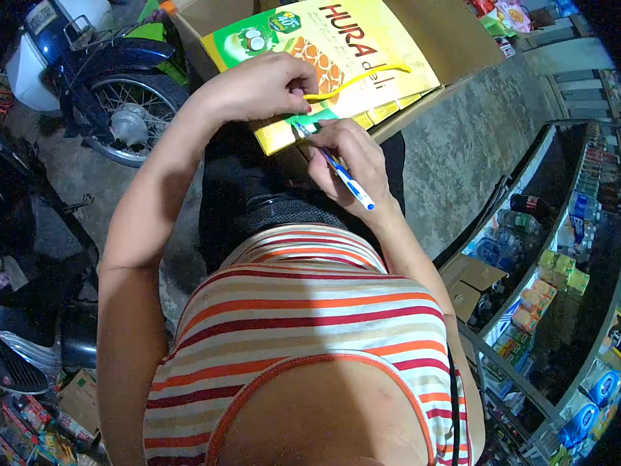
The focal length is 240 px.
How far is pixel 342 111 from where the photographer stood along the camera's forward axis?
0.908 ft

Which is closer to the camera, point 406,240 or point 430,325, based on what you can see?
point 430,325

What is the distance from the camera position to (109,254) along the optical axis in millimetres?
184

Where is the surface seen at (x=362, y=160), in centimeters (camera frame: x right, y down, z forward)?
(5.0, -6.8, 21.4)

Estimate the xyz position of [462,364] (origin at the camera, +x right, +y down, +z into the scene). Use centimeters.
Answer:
(19.6, 16.2, 22.2)

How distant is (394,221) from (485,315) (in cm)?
80.2

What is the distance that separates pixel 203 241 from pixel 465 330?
90.7 cm

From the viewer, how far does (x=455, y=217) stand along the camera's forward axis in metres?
1.137

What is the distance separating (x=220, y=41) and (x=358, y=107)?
0.208m

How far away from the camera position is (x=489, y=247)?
0.986 meters

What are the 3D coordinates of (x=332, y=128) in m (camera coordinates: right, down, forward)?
(0.023, -0.104, 0.224)

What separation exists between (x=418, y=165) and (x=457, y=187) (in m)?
0.299

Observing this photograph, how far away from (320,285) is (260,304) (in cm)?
5.1

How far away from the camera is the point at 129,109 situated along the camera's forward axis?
21.56 inches

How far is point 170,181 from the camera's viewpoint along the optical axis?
189 millimetres

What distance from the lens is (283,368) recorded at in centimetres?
14.2

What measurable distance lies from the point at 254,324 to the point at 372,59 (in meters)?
0.350

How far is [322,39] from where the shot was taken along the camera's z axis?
0.814ft

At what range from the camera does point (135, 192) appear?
17.5cm
